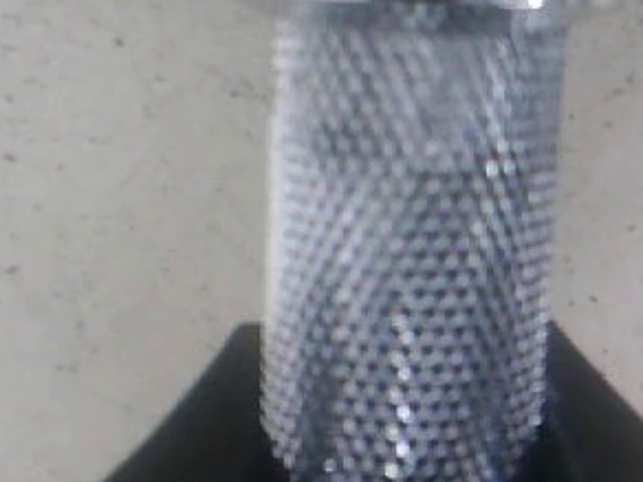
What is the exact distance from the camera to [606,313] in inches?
5.25

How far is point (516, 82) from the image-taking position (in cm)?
8.7

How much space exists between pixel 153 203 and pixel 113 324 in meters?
0.015

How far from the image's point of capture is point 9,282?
127mm

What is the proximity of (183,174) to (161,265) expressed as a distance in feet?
0.036

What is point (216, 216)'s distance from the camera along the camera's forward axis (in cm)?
12.6

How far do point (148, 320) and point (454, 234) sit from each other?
5.3 centimetres

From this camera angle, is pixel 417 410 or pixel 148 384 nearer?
pixel 417 410

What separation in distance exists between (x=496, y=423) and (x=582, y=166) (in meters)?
0.048

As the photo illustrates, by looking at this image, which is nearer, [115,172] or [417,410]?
[417,410]

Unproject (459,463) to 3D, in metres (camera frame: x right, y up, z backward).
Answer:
(0.011, -0.018, -0.090)

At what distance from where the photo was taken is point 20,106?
0.123 metres

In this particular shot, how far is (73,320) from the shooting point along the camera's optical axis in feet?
0.420

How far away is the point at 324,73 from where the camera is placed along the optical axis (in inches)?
3.42

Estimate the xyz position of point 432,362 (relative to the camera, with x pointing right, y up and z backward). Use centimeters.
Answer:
(0.9, -1.0, -8.8)

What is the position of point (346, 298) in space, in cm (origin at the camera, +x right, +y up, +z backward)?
(0.2, -0.5, -8.9)

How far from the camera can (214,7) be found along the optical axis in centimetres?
12.2

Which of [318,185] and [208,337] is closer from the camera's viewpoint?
[318,185]

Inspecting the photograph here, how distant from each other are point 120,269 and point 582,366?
0.178 feet

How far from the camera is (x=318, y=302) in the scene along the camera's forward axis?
9.0 centimetres
